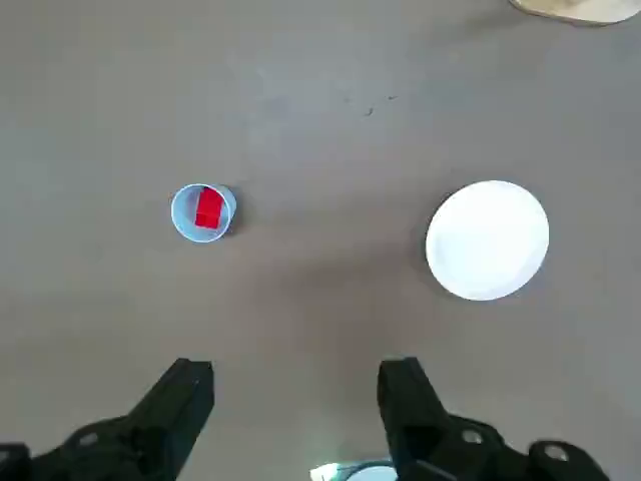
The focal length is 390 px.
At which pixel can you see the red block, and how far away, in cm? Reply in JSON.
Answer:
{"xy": [208, 207], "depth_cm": 53.4}

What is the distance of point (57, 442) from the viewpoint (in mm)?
688

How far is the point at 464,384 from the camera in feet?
2.158

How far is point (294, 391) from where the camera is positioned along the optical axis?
0.661 meters

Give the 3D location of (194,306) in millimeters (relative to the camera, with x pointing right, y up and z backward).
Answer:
(-207, -99, -620)

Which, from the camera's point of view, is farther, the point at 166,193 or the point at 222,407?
the point at 222,407

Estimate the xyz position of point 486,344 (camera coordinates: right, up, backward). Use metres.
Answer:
(0.269, -0.165, -0.638)

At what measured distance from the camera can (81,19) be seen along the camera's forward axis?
51.5 centimetres

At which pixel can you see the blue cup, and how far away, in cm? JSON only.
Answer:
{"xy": [184, 212], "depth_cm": 52.4}

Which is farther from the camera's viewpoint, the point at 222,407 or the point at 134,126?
the point at 222,407

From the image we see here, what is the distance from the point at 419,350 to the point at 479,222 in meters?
0.229

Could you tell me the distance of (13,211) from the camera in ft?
1.906

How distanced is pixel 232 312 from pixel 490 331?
1.379 ft

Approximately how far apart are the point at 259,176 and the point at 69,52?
305 mm

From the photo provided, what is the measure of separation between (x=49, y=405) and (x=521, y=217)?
2.750ft

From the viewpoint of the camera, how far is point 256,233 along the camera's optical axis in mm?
590

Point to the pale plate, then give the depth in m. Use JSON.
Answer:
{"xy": [488, 241], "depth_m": 0.585}

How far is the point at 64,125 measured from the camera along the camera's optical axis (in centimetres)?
54.9

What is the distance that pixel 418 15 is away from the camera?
1.686 feet

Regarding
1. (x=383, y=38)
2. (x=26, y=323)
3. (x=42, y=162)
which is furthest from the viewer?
(x=26, y=323)
